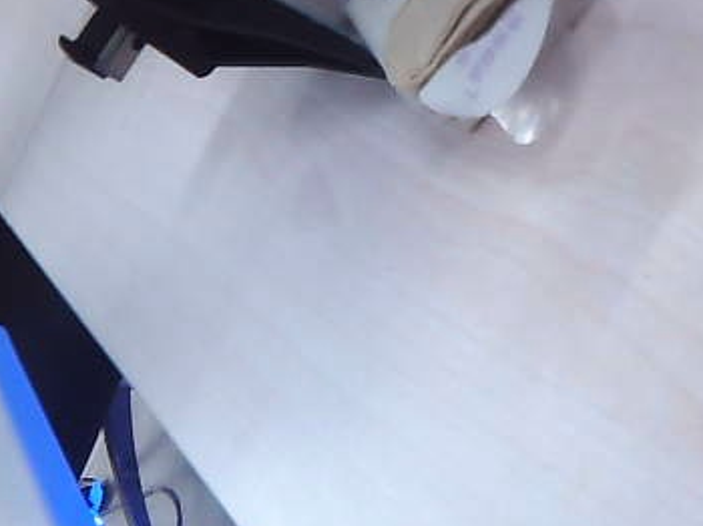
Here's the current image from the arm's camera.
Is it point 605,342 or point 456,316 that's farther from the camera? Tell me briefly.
Looking at point 605,342 and point 456,316, the one further back is point 456,316.

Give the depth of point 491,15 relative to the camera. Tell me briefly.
The depth of point 491,15 is 9.3 inches.

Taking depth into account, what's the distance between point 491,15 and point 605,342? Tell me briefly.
In the real scene, point 491,15 and point 605,342 are separated by 3.6 inches, point to point.

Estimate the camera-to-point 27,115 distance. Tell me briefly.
From the viewpoint of this photo, point 27,115 is 20.9 inches away.

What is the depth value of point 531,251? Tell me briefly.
The camera is separated from point 531,251 by 9.3 inches.

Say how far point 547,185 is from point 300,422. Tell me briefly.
Point 547,185 and point 300,422 sit about 4.3 inches from each other.

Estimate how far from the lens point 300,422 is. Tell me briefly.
Along the camera's viewing axis, point 300,422 is 11.3 inches out.

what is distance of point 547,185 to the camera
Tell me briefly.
Along the camera's viewing axis, point 547,185 is 9.4 inches out.

